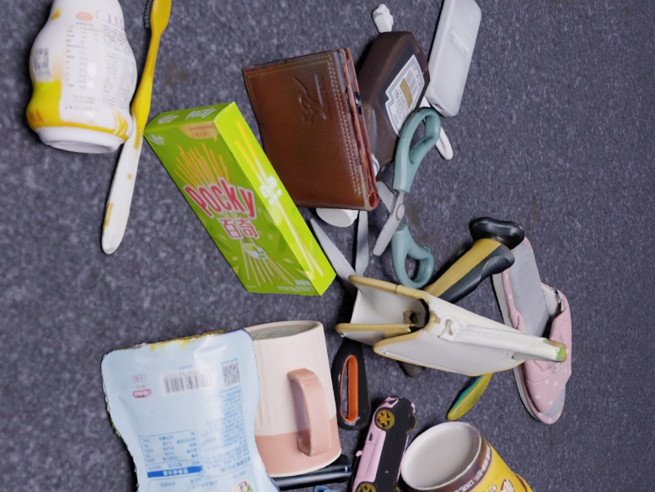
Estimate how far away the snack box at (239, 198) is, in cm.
57.0
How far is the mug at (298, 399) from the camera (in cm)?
59.9
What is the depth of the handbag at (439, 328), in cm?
68.5
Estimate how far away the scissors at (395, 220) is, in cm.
75.3
